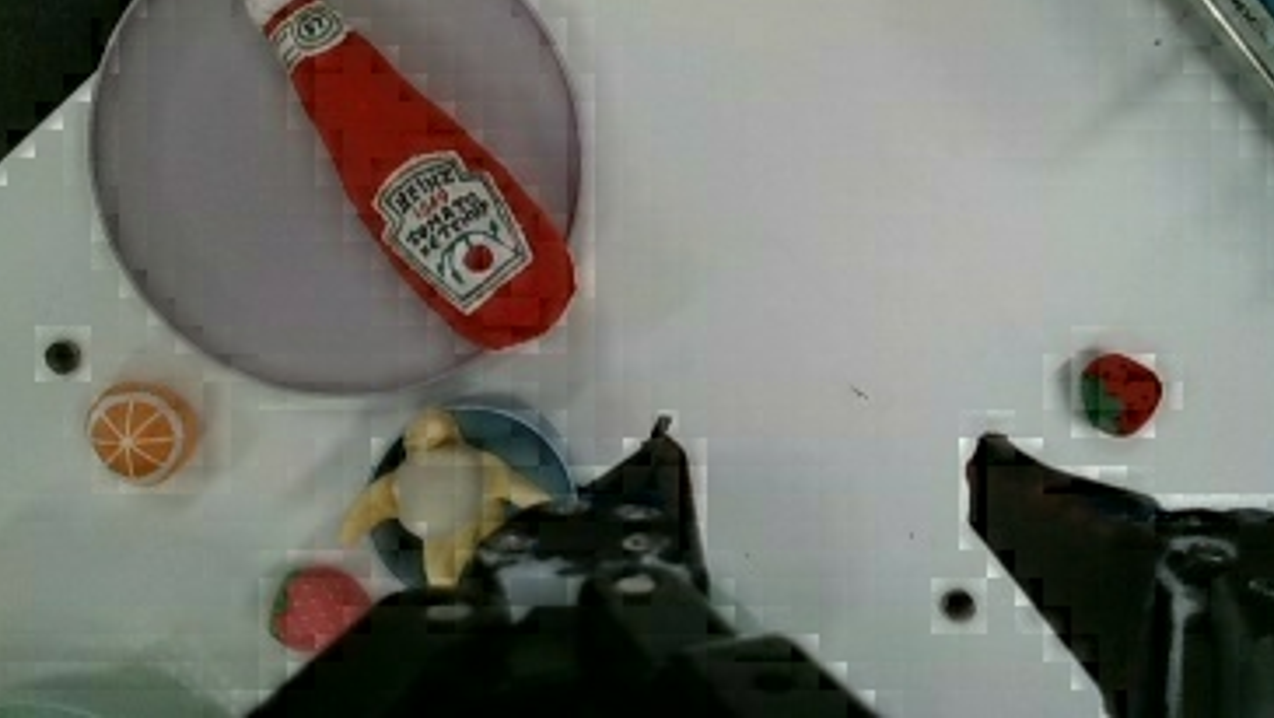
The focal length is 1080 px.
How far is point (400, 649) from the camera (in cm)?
9.8
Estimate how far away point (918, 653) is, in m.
0.545
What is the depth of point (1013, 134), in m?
0.550
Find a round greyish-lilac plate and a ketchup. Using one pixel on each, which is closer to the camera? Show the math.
Round greyish-lilac plate: at (197, 246), depth ≈ 53.7 cm
Ketchup: at (418, 183), depth ≈ 47.0 cm
Comparison: 47.0 < 53.7
Closer: ketchup
